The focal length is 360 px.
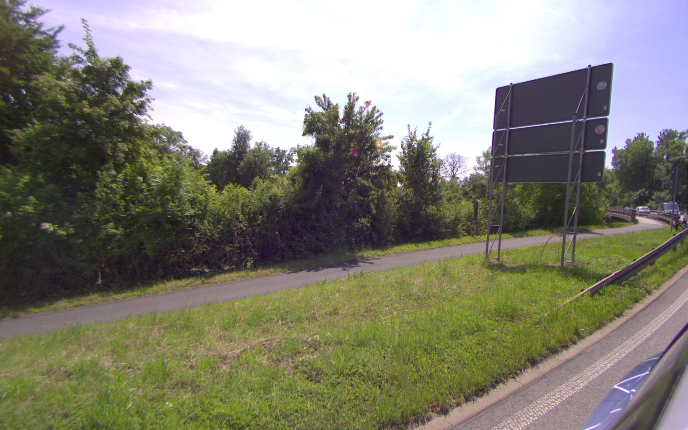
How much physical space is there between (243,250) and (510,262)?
27.7ft

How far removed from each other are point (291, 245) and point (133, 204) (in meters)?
5.31

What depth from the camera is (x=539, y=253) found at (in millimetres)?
11179

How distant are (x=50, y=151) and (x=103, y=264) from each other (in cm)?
349

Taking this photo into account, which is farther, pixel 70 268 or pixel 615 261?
pixel 70 268

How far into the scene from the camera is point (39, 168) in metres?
10.8

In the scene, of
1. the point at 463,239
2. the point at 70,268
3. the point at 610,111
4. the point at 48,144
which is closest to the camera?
the point at 610,111

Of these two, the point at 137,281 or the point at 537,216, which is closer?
the point at 137,281

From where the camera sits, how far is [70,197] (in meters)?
10.8

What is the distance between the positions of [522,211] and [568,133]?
14.1 metres

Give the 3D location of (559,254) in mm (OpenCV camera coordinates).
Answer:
(6513, 1233, 10531)

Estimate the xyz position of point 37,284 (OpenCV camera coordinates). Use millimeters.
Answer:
(-7745, 1812, 9135)

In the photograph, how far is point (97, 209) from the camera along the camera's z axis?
32.9 ft

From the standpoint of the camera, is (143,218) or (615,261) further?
(143,218)

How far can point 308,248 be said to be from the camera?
44.0 feet

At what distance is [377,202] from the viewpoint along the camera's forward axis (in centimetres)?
1646

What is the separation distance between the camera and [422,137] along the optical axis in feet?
61.2

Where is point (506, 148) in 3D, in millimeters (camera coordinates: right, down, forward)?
(5067, -1828, 10763)

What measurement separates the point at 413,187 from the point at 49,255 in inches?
581

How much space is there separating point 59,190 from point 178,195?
3496 millimetres

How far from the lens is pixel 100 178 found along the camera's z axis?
10116 millimetres

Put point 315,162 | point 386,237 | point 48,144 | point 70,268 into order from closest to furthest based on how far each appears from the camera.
point 70,268, point 48,144, point 315,162, point 386,237

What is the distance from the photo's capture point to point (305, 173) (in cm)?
1432
